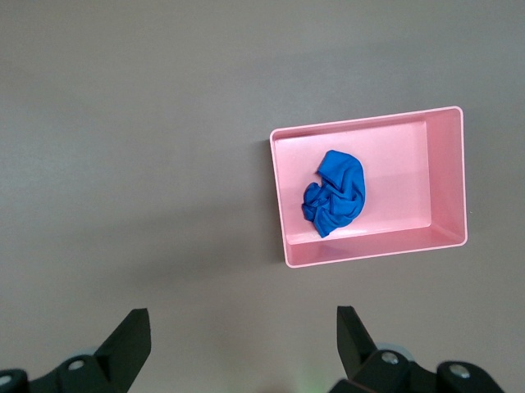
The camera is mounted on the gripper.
Operator: I'm curious how long the blue cloth is. Report lengths in inches. Digits only.
Robot: 6.1
Operator: Width of the blue cloth please. Report lengths in inches. Digits only.
Robot: 4.2
Operator: Give me the range from the camera to the pink bin. Report lengths in inches. Digits only.
Robot: 24.5
